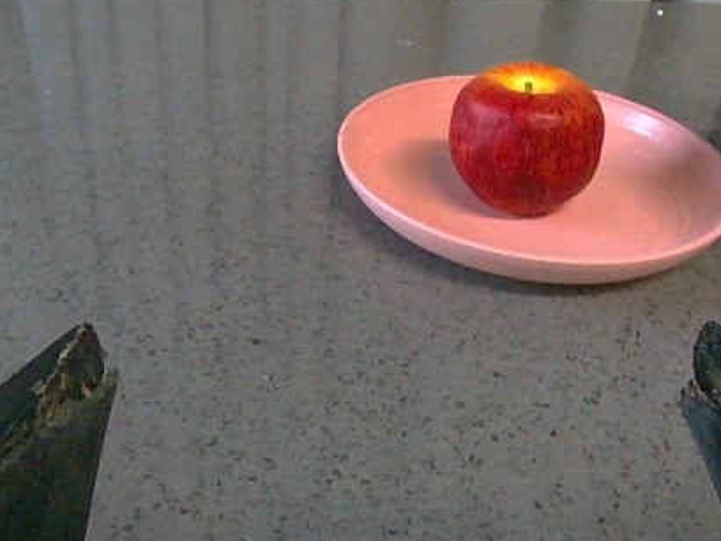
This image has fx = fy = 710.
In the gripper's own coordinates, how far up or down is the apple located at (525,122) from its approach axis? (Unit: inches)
Down 2.4 in.
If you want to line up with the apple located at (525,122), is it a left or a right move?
Right.
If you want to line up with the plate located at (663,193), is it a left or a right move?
Right.
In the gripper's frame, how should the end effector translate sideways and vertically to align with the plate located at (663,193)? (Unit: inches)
Right 6.5 in, then down 4.4 in.
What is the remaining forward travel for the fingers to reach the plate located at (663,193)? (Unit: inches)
9.0 in.
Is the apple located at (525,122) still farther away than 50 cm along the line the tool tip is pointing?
Nope.
